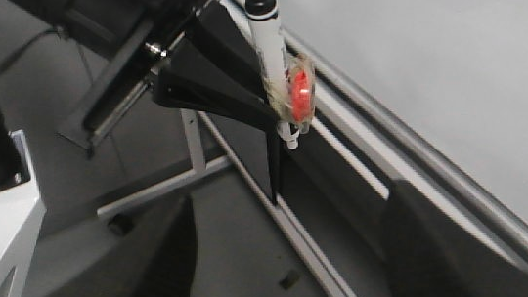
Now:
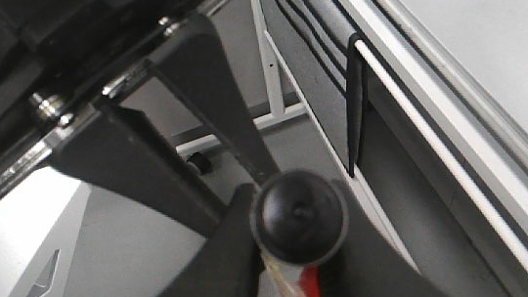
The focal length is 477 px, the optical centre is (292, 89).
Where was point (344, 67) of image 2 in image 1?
hidden
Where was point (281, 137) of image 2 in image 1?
[204, 192]
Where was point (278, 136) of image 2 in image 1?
[201, 191]
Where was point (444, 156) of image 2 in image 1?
[346, 155]
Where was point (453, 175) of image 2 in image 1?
[354, 171]
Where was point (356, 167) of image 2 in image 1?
[278, 195]
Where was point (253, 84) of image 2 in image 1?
[175, 141]
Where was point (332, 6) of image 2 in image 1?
hidden
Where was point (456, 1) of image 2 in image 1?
[339, 29]
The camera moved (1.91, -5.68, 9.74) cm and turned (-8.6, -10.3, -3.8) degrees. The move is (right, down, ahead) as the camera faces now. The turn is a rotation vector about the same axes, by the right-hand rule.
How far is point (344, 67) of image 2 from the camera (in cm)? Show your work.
In image 1: hidden, so can't triangulate
Estimated depth ≈ 57.8 cm
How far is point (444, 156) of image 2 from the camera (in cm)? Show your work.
In image 1: (346, 155)
Lens distortion: small
Without the rotation = (346, 155) rotated by (8.6, 10.3, 3.8) degrees = (432, 90)
Parallax in y = 90 - 156 = -66 px
Pixels from centre = 90 - 89 = 1 px
Depth = (focal length * move down - pixels from centre * move ahead) / parallax = (477 * (-5.68) - 1 * 9.74) / (-66) = (-2709.36 - 9.74) / (-66) = -2719.1 / (-66) = 41.2 cm
